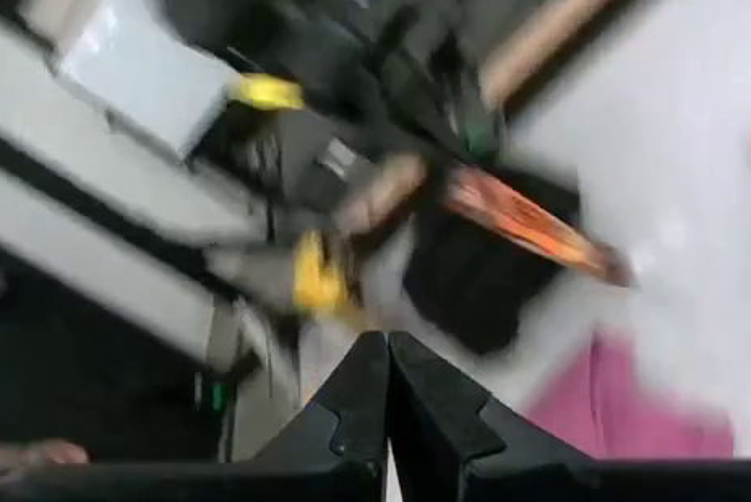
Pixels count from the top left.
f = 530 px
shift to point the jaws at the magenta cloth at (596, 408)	Right 16.2 centimetres; down 15.8 centimetres
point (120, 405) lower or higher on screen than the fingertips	Lower
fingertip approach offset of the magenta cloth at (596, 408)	20.1 centimetres
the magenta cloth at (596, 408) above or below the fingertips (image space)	Below
